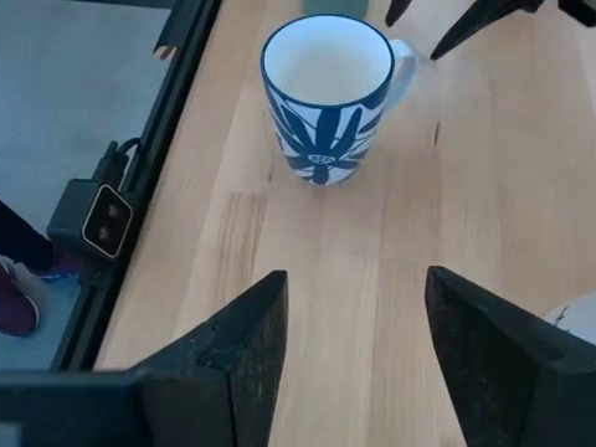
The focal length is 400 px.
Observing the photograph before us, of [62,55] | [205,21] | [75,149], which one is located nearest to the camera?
[205,21]

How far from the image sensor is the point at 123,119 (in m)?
1.452

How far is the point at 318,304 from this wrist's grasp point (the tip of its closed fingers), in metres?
0.189

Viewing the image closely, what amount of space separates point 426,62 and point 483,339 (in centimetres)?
37.9

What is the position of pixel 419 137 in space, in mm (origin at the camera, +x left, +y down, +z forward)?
(-109, -77, 355)

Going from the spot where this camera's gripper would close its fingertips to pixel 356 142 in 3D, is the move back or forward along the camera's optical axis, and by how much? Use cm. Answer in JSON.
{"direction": "forward", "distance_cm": 16.6}

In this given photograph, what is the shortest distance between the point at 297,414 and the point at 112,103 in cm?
150.4

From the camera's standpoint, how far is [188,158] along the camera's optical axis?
0.356 metres

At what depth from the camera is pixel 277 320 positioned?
0.086 meters

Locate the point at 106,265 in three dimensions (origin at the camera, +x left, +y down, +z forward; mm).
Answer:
(140, 30, 300)

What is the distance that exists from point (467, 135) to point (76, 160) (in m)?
1.372

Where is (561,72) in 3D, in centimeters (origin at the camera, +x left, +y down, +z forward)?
(-26.0, -14.8, 38.0)

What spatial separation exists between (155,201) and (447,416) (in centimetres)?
27.1

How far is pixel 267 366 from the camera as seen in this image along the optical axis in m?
0.078

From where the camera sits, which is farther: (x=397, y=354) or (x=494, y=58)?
(x=494, y=58)

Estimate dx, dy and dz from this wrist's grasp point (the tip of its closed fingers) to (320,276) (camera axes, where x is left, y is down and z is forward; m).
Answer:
(-0.002, 0.021, 0.194)

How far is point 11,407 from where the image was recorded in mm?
37

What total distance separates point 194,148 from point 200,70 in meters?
0.094

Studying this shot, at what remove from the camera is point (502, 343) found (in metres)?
0.069

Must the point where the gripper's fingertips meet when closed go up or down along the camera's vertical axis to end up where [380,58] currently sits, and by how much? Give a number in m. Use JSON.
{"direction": "up", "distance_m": 0.125}

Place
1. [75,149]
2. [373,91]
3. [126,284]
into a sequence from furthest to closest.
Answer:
[75,149] → [126,284] → [373,91]

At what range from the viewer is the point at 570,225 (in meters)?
0.310

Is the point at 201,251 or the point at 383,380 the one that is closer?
the point at 383,380

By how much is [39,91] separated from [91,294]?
5.158ft

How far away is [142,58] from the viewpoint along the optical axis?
1.579 m

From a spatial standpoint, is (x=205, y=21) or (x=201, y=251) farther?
(x=205, y=21)

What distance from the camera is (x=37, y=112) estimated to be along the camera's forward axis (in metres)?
1.485
